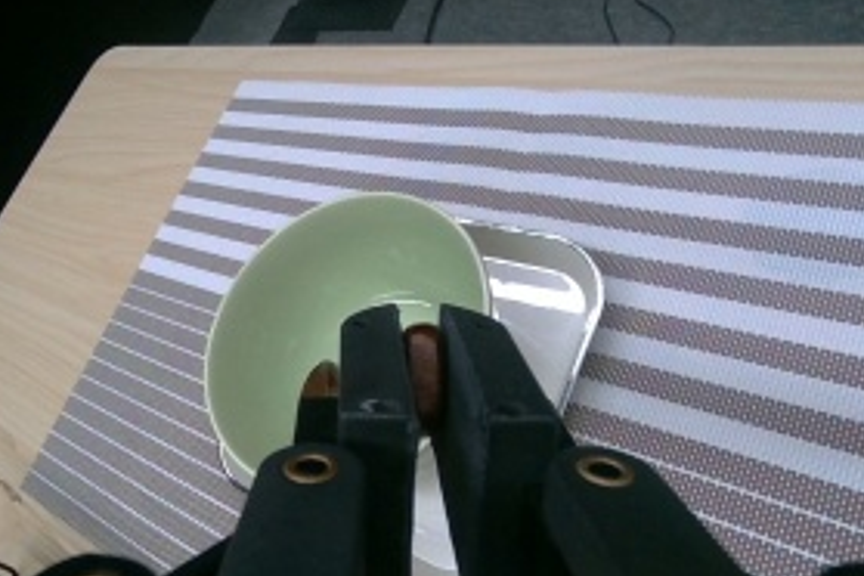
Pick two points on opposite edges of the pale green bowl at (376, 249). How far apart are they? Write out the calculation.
True size ≈ 11.9 cm
Opposite edges: (208, 398), (453, 220)
Apparent size = sqrt((453 - 208)^2 + (398 - 220)^2) = 303 px
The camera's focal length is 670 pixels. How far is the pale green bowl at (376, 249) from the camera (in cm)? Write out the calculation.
Distance = focal length * true size / apparent size = 670 * 11.9 / 303 = 26.3 cm
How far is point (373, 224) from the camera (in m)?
0.28
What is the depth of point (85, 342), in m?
0.43
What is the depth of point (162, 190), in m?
0.46
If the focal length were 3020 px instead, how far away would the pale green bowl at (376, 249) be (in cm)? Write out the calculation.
Distance = focal length * true size / apparent size = 3020 * 11.9 / 303 = 118.6 cm
